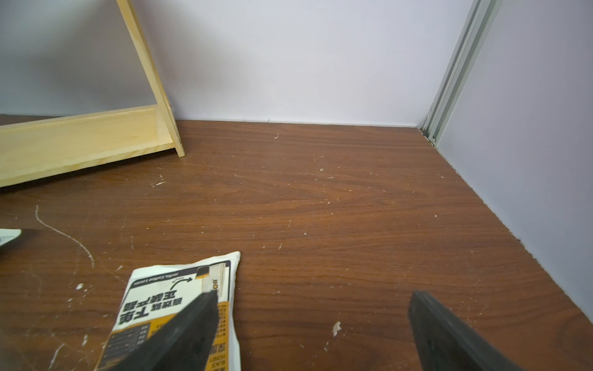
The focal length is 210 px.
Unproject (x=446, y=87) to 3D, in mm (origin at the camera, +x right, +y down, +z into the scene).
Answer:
(281, -184, 411)

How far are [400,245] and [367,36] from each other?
13.82 inches

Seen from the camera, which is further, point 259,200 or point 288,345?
point 259,200

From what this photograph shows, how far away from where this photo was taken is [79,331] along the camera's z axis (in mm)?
164

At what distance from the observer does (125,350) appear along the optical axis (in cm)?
14.3

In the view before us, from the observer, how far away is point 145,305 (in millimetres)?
168

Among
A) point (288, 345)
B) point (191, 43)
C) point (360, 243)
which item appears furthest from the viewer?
point (191, 43)

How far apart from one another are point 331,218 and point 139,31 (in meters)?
0.341

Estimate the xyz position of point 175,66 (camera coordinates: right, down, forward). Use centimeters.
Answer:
(-25.5, -22.3, 41.0)

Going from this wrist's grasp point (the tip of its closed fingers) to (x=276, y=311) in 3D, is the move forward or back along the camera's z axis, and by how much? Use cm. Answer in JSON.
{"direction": "forward", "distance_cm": 8.3}

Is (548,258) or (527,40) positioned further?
(527,40)

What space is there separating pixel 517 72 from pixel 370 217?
292mm

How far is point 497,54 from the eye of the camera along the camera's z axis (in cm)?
32.4

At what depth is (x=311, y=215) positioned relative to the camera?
0.262 meters

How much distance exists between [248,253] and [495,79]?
43.4cm

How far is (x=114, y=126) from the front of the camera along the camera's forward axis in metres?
0.346

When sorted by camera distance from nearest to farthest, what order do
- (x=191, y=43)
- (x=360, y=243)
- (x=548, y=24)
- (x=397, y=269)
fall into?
(x=397, y=269)
(x=360, y=243)
(x=548, y=24)
(x=191, y=43)

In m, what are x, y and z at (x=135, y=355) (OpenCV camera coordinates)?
(-0.052, 0.049, 0.064)

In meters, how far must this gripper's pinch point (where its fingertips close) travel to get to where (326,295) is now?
0.104

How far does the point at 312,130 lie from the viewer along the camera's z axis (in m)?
0.454

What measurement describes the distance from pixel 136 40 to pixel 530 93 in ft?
1.660

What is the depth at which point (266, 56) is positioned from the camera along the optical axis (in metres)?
0.400

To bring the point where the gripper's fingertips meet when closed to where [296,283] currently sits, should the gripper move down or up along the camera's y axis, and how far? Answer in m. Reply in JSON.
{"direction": "down", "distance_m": 0.034}

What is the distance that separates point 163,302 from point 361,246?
0.627 ft

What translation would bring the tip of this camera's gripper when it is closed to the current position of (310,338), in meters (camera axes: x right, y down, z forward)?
(0.004, 0.061, 0.068)

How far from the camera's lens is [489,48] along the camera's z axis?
0.335 meters
